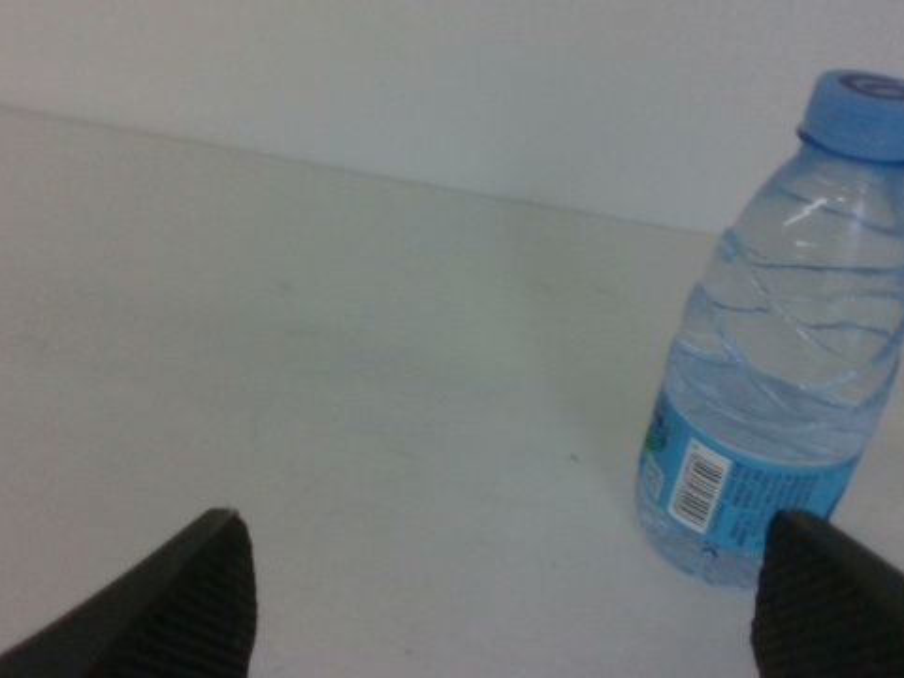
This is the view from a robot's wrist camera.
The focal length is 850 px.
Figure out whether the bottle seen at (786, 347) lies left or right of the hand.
That's right.
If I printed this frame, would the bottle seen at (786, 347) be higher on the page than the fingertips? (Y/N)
Y.
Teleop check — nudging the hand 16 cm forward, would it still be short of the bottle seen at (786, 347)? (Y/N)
N
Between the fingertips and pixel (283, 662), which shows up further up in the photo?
In the photo, the fingertips appear further up.
